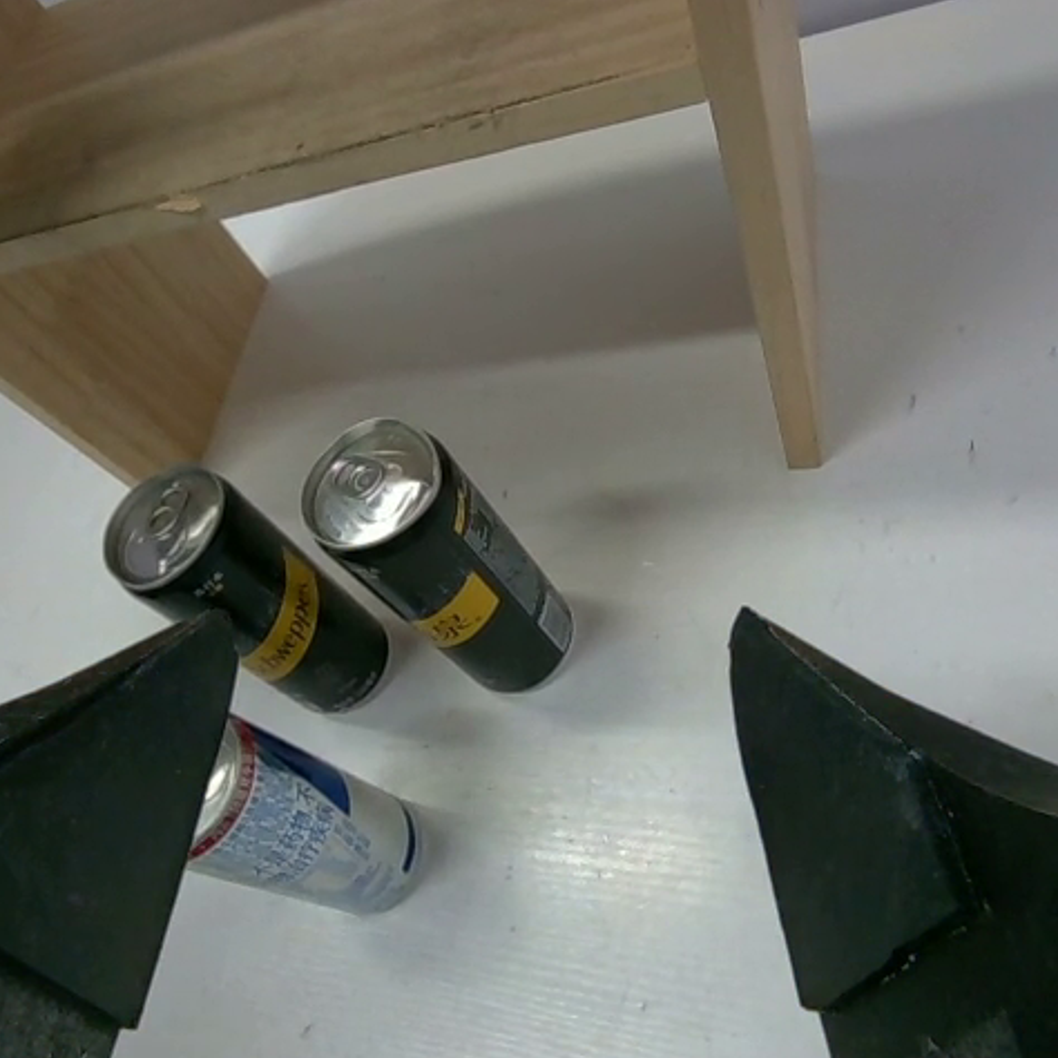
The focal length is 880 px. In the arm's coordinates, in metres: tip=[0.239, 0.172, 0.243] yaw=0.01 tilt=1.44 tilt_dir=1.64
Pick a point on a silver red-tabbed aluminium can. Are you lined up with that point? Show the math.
Silver red-tabbed aluminium can: pixel (291, 824)
Where the gripper would land if lowered vertically: (745, 875)
Offset right in the picture ~ -0.136 m
Offset up in the picture ~ 0.008 m
Picture right, in the arm's axes = (cos(yaw), sin(yaw)) = (cos(0.01), sin(0.01)) = (1.000, 0.010)
Picture up, in the arm's axes = (-sin(yaw), cos(yaw)) = (-0.010, 1.000)
Move = offset right * picture right + offset up * picture up = -0.136 * (1.000, 0.010) + 0.008 * (-0.010, 1.000) = (-0.136, 0.007) m
New position = tip + move = (0.239, 0.172) + (-0.136, 0.007) = (0.103, 0.179) m
Distance to move = sqrt((-0.136)**2 + 0.007**2) = 0.136 m
Lined up (within 0.02 m)? 0.136 >= 0.02, so no
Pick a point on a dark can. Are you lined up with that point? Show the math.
Dark can: pixel (393, 510)
Where the gripper would land if lowered vertically: (745, 875)
Offset right in the picture ~ -0.077 m
Offset up in the picture ~ 0.097 m
Picture right, in the arm's axes = (cos(yaw), sin(yaw)) = (cos(0.01), sin(0.01)) = (1.000, 0.010)
Picture up, in the arm's axes = (-sin(yaw), cos(yaw)) = (-0.010, 1.000)
Move = offset right * picture right + offset up * picture up = -0.077 * (1.000, 0.010) + 0.097 * (-0.010, 1.000) = (-0.078, 0.096) m
New position = tip + move = (0.239, 0.172) + (-0.078, 0.096) = (0.161, 0.268) m
Distance to move = sqrt((-0.078)**2 + 0.096**2) = 0.124 m
Lined up (within 0.02 m)? 0.124 >= 0.02, so no
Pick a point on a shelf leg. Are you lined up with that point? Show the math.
Shelf leg: pixel (746, 36)
Where the gripper would land if lowered vertically: (745, 875)
Offset right in the picture ~ 0.065 m
Offset up in the picture ~ 0.174 m
Picture right, in the arm's axes = (cos(yaw), sin(yaw)) = (cos(0.01), sin(0.01)) = (1.000, 0.010)
Picture up, in the arm's axes = (-sin(yaw), cos(yaw)) = (-0.010, 1.000)
Move = offset right * picture right + offset up * picture up = 0.065 * (1.000, 0.010) + 0.174 * (-0.010, 1.000) = (0.063, 0.175) m
New position = tip + move = (0.239, 0.172) + (0.063, 0.175) = (0.302, 0.347) m
Distance to move = sqrt(0.063**2 + 0.175**2) = 0.186 m
Lined up (within 0.02 m)? 0.186 >= 0.02, so no
